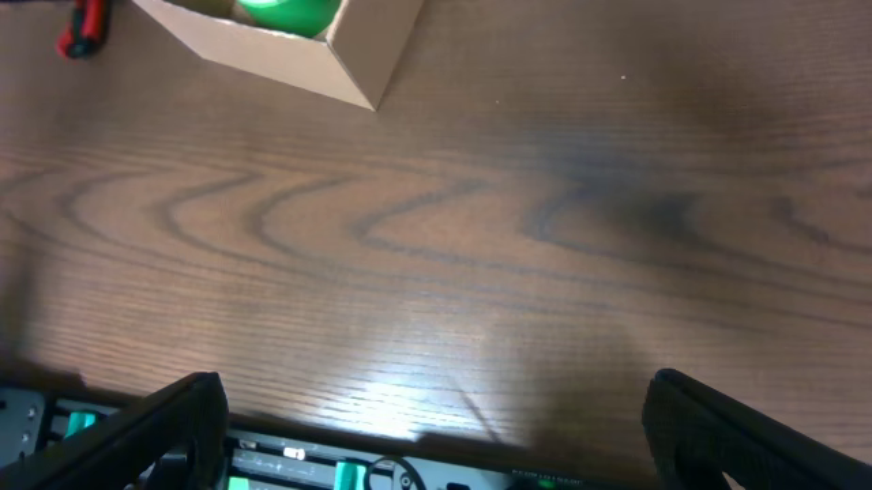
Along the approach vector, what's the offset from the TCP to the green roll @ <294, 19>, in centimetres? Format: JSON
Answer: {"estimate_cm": 34}
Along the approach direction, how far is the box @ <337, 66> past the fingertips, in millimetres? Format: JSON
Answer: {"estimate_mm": 263}
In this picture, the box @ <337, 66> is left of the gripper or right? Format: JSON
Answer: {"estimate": "left"}
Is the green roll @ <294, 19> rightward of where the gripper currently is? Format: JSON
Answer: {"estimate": false}
